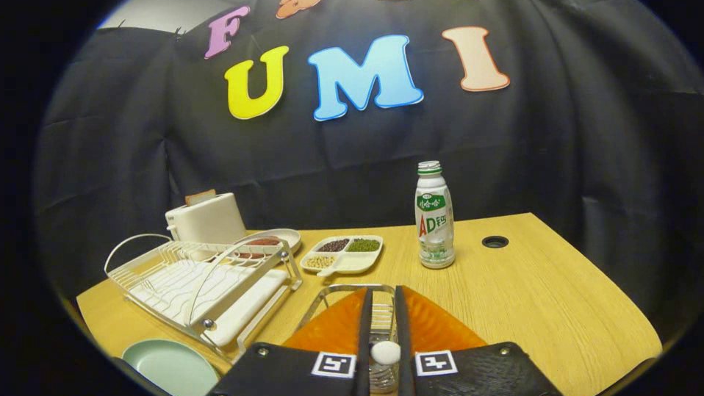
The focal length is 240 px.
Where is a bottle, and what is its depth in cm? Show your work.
Pixel: (434, 202)
Endpoints: (415, 216), (452, 212)
Apparent size = sqrt((452 - 415)^2 + (216 - 212)^2) = 37 px
Physical size: about 5.8 cm
Depth = focal length * physical size / apparent size = 240 * 5.8 / 37 = 37.6 cm
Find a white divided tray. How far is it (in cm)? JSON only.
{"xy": [353, 261], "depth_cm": 42.7}
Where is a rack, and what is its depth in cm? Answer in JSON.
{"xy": [209, 286], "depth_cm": 32.4}
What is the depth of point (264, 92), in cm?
69.6
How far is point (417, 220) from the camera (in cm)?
37.9
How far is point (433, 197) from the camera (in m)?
0.35
